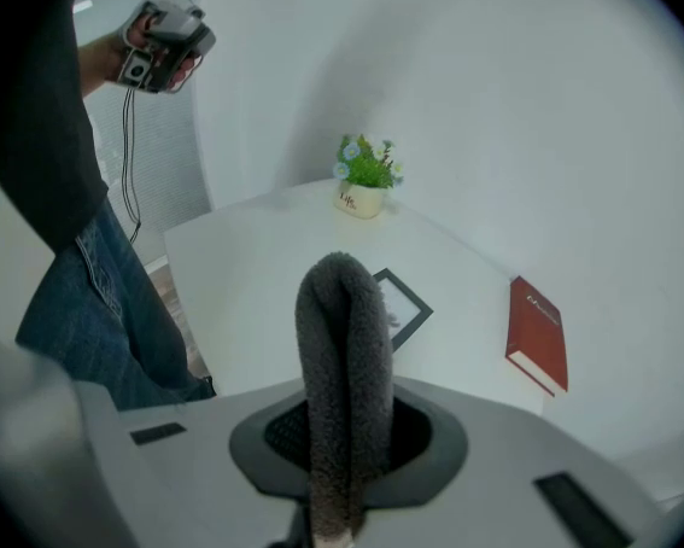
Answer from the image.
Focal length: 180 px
Query: Find which of point (x=239, y=287) and point (x=468, y=304) lies farther from the camera.
Result: Point (x=468, y=304), it's more distant.
Query: From the camera, how far is point (x=326, y=296)? A rough figure will do.
Result: Close to 3 inches.
Query: how far point (x=433, y=278) from point (x=326, y=296)
A rough figure will do.
Result: Straight line: 13 inches.
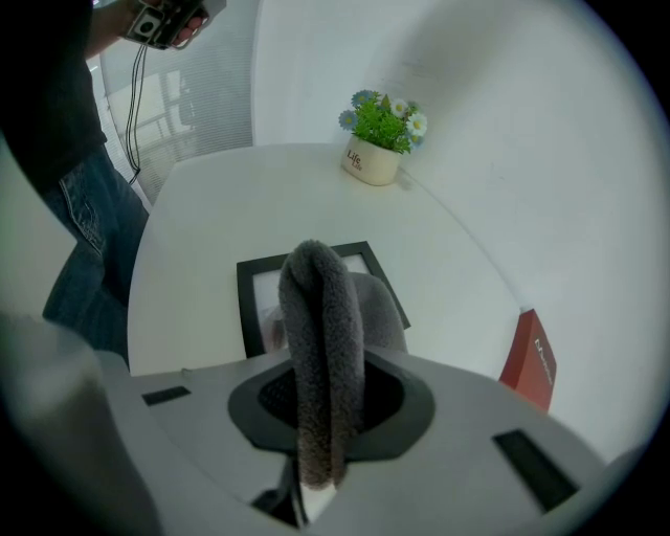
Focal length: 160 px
Query: Find which of the grey fleecy cloth at (x=319, y=334) and point (x=190, y=297) lies farther from the camera.
Result: Point (x=190, y=297), it's more distant.
Query: From the camera, how far is the small potted plant at (x=382, y=136)? A rough figure will do.
Result: Close to 10 inches.
Query: how far the small potted plant at (x=382, y=136) from the grey fleecy cloth at (x=319, y=334)
A rough figure will do.
Result: Straight line: 14 inches.
